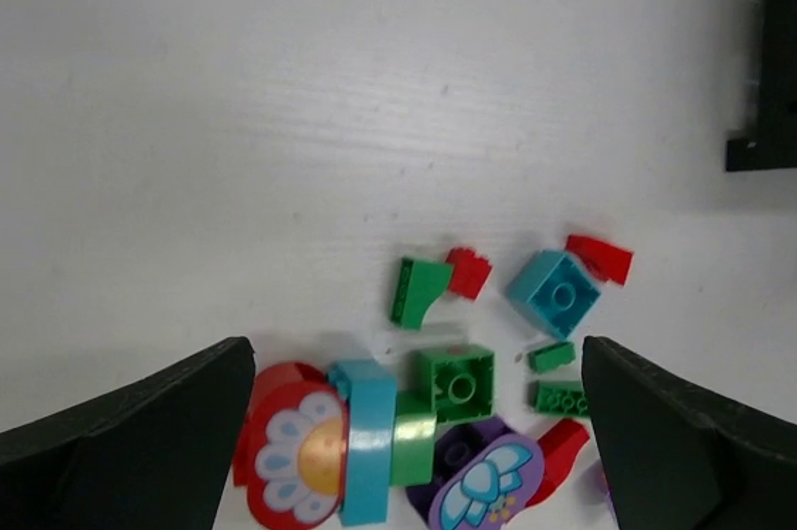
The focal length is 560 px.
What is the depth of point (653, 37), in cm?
29.5
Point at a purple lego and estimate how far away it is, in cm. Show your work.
Location: (489, 468)
Endpoints: (429, 526), (520, 435)
Span in pixels = √((520 - 429)² + (526 - 435)²) = 129 px
Actual span ≈ 5.8 cm
Distance from the camera = focal length × actual span / span in pixels = 560 × 5.8 / 129 = 25.2 cm
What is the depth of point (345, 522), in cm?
22.9
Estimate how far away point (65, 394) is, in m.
0.210
